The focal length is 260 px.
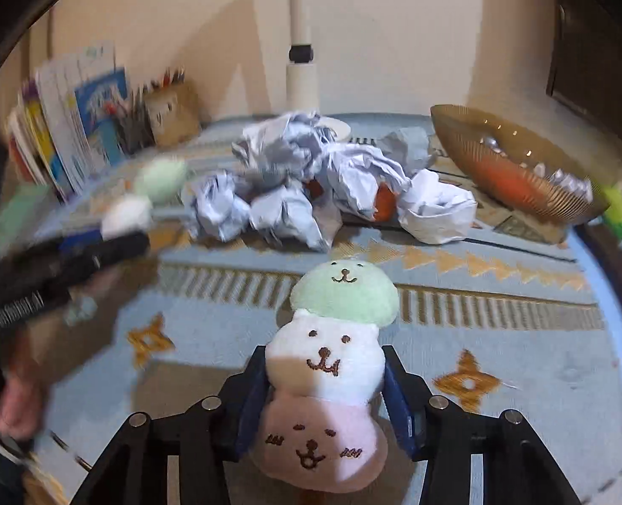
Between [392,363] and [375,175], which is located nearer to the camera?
[392,363]

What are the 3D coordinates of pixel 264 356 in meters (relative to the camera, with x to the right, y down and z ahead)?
(-0.020, 0.043, 0.101)

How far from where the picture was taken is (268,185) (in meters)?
0.18

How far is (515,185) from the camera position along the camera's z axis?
185 mm

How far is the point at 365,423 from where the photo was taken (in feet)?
0.26

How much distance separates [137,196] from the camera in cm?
14.3

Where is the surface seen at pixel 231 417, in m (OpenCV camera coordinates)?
(-0.025, 0.050, 0.066)

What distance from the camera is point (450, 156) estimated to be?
25.5cm

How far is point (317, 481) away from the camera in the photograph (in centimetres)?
6.4

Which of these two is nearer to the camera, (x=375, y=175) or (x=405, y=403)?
(x=405, y=403)

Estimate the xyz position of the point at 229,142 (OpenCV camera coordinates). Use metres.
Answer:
(-0.129, -0.177, 0.376)

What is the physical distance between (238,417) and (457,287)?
0.16 m

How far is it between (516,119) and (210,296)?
1.783ft

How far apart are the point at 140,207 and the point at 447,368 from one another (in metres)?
0.21

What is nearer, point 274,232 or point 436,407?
point 436,407

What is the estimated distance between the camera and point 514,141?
30.5 cm

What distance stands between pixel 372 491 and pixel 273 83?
52.3 cm

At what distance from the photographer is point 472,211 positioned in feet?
0.56

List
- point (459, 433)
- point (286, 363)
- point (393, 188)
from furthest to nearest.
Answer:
point (393, 188)
point (286, 363)
point (459, 433)

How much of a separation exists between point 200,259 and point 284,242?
68 millimetres

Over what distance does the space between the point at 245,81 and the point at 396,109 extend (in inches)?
10.59

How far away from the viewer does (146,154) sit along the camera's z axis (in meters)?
0.41

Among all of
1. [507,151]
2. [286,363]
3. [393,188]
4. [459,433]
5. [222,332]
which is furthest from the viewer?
[507,151]
